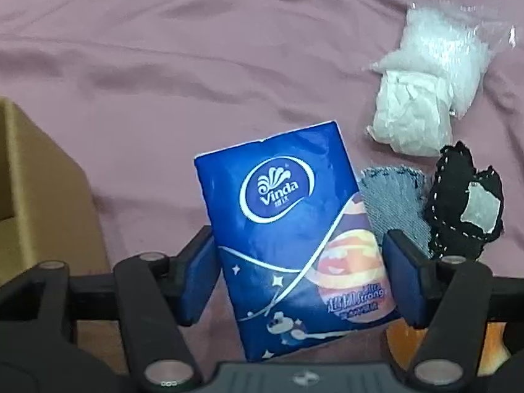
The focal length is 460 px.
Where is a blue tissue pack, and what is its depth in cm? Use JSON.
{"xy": [300, 255], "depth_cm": 13.6}
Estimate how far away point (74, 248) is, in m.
0.16
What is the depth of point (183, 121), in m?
0.26
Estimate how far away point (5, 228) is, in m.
0.21
